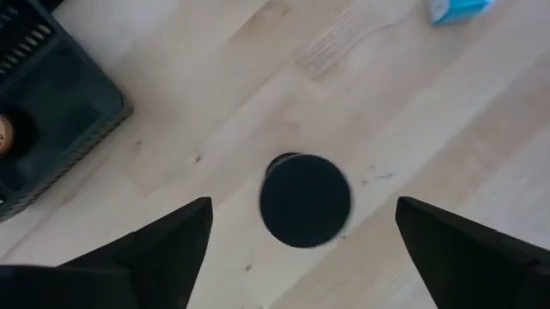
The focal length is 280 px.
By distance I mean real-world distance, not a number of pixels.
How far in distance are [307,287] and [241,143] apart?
13.2cm

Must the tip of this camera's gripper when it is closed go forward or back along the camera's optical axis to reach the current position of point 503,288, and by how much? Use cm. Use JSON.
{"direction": "back", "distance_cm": 4.8}

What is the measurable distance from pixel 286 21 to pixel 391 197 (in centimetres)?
16.8

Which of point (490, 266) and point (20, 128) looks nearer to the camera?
point (490, 266)

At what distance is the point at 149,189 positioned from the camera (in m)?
0.226

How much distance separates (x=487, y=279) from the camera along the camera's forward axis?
0.066 m

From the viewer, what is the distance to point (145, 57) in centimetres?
22.1

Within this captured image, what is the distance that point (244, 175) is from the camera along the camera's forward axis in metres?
0.227

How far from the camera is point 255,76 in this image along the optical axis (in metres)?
0.224

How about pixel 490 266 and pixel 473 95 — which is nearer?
pixel 490 266

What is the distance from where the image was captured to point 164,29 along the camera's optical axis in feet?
0.725

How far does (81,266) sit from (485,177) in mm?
277

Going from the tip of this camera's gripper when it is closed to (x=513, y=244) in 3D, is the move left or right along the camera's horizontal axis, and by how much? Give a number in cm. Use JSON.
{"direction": "right", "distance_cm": 4.7}

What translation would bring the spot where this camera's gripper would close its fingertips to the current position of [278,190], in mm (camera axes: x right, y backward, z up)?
(-9, -18, 4)

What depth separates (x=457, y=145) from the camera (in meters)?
0.230

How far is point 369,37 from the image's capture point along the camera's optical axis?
22.6 cm

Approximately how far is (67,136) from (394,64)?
27.0 cm

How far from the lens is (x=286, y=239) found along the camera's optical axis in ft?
0.421

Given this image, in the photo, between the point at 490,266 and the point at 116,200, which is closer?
the point at 490,266

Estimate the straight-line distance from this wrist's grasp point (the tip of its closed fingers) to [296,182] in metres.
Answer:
0.019

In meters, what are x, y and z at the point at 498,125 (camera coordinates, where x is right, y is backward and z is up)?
(0.185, -0.230, 0.026)

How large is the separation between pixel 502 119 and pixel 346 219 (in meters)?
0.196

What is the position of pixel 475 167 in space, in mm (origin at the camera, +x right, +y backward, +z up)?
(166, -231, -9)

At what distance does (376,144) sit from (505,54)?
0.131 m

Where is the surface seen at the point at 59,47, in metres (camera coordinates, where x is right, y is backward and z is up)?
(-0.170, -0.215, 0.086)
